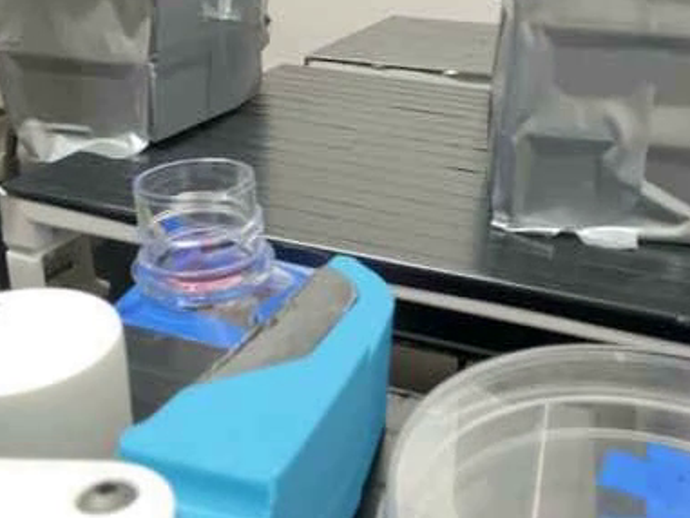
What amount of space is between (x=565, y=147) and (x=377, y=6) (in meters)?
0.921

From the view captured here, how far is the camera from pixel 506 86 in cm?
26.4

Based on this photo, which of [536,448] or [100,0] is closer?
[536,448]

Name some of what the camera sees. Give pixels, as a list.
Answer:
- white cylinder (19, 374)

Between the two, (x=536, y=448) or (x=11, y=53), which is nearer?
(x=536, y=448)

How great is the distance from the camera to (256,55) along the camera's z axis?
414 mm

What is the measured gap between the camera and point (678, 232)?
0.886 feet

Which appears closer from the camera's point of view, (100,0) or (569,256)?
(569,256)

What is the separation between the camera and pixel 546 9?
0.248m

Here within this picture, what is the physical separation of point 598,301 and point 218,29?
0.229 metres

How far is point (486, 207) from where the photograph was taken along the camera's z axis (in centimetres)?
30.0

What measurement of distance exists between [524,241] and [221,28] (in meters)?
0.191

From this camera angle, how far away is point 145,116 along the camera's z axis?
342 mm

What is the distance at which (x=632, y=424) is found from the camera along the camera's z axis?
14.2 cm

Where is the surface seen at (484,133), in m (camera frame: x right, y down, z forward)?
(0.070, -0.063, 0.390)

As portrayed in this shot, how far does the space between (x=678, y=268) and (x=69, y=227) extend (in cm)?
21.6

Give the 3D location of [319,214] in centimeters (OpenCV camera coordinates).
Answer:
(-0.9, -1.6, 29.0)

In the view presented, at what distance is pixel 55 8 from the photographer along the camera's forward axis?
34.0 centimetres
